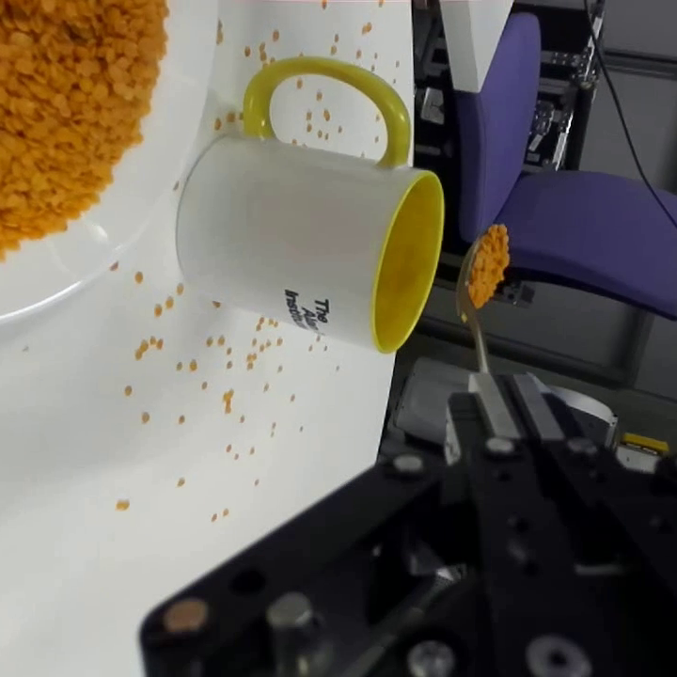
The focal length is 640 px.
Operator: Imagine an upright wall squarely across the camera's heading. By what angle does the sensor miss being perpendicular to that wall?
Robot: 69 degrees
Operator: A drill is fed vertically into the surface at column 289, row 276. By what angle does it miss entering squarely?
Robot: 87 degrees
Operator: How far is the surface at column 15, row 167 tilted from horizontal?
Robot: 14 degrees
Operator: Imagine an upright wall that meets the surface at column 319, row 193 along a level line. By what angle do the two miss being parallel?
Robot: 3 degrees
